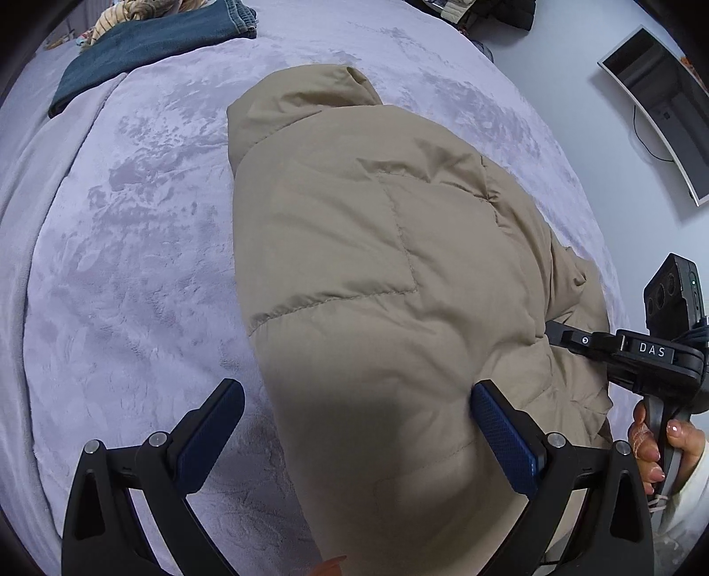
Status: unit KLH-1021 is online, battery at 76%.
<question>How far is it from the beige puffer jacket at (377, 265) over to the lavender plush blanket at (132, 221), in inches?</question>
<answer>approx 7.8 inches</answer>
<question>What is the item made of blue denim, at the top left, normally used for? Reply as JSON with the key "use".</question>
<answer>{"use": "being worn as clothing"}</answer>
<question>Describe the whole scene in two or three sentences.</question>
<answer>A puffy beige padded garment lies on a pale lavender plush bedspread, with black gripper jaws with blue pads reaching in from the bottom. At the right, a hand holds another black gripper device that is pinching the edge of the garment. Folded denim lies at the top left, and a dark screen is on the pale wall at the top right.</answer>
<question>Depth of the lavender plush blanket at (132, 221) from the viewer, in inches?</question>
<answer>Its depth is about 6.2 inches.</answer>
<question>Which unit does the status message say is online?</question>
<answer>The unit that is online is KLH-1021.</answer>
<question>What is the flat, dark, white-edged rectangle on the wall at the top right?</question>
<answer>A wall-mounted screen</answer>
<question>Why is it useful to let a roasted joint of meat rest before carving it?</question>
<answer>Resting helps the meat hold on to its juices when it is cut.</answer>
